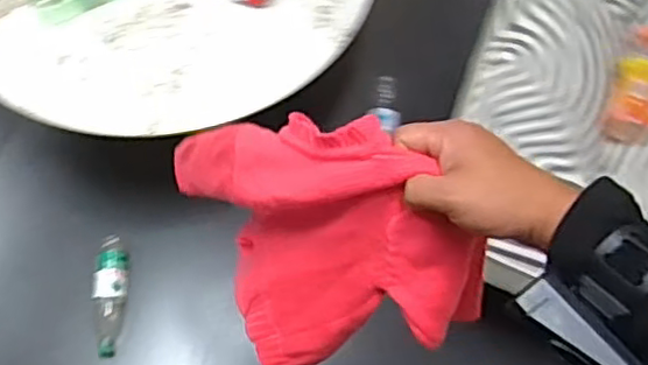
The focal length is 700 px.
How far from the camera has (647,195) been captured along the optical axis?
1.16m

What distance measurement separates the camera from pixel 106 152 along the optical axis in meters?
1.35

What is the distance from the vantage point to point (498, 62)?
1.19m

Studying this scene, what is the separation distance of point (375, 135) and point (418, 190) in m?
0.05

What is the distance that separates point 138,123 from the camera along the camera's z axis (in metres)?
1.09

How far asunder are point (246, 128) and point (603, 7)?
2.661ft

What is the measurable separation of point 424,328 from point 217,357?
0.81 meters

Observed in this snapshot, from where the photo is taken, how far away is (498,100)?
115.3cm

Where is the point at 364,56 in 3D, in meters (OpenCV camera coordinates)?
(0.075, -0.257, 1.442)

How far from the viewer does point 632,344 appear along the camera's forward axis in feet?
1.50

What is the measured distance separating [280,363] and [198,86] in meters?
0.57

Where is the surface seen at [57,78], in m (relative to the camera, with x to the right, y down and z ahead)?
(-0.444, -0.171, 1.094)

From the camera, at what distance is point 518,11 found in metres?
1.24

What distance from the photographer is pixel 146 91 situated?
111.6cm

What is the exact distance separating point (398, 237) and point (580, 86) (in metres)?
0.72

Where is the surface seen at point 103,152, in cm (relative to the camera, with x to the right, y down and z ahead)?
(-44.8, -5.9, 135.8)

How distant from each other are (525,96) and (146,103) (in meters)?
0.59

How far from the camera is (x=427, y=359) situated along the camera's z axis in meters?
1.43
